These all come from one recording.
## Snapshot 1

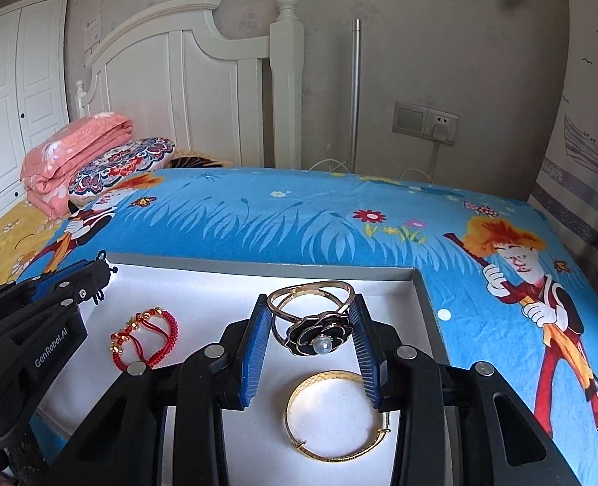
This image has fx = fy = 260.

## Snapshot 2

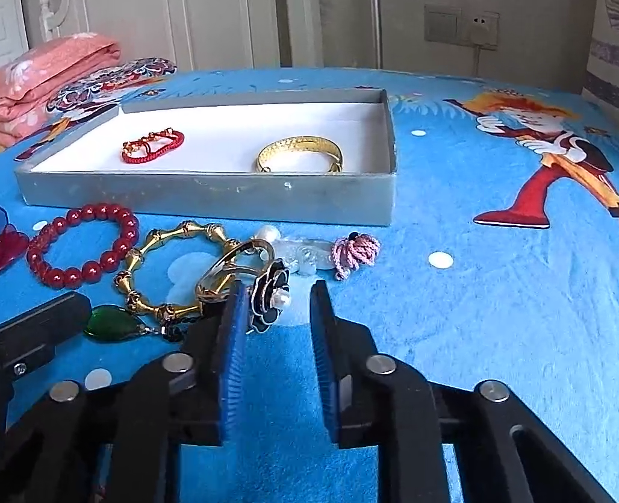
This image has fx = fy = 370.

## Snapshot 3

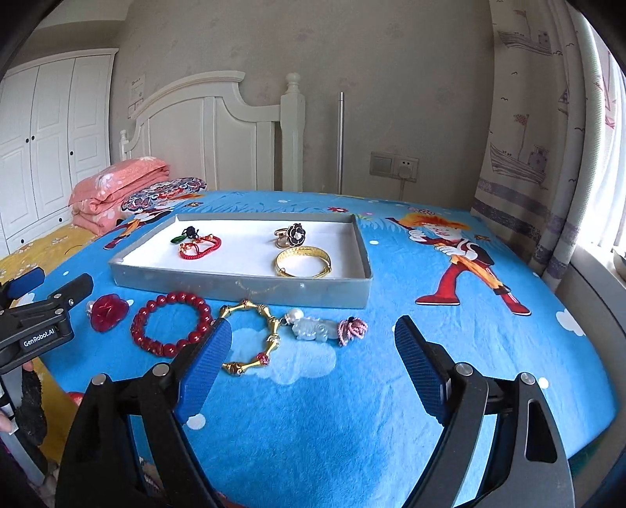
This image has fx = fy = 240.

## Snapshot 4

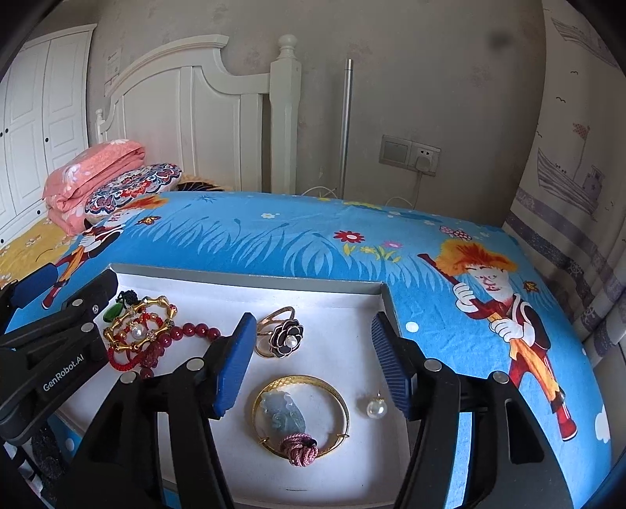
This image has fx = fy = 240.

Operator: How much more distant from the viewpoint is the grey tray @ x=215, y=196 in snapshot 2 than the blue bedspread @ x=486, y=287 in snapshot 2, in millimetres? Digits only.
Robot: 45
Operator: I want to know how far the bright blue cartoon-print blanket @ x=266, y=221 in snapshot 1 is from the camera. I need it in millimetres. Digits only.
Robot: 309
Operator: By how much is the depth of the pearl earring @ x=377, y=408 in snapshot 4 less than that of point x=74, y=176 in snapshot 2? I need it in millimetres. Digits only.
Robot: 81
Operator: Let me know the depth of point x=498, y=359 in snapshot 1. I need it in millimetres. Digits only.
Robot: 149
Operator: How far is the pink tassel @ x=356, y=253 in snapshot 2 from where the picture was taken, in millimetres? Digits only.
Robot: 167
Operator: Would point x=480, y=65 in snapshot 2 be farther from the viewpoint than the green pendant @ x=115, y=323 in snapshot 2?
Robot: yep
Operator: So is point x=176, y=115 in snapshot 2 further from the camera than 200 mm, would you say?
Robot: yep
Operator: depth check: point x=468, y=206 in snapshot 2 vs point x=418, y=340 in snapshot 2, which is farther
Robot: point x=468, y=206 in snapshot 2
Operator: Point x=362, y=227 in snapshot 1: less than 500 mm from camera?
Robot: yep
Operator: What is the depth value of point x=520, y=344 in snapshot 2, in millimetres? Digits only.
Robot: 136
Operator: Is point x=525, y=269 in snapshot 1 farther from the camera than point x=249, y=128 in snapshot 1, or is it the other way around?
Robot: point x=249, y=128 in snapshot 1
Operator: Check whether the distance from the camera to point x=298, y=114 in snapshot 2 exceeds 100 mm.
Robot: yep
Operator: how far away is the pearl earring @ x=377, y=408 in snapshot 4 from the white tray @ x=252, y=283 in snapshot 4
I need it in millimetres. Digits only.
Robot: 142
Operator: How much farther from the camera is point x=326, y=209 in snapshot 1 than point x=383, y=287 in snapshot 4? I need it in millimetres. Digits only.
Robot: 132
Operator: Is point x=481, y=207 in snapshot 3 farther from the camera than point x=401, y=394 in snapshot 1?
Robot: yep
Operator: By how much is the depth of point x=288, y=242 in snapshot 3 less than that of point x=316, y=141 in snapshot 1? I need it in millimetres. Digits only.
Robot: 444
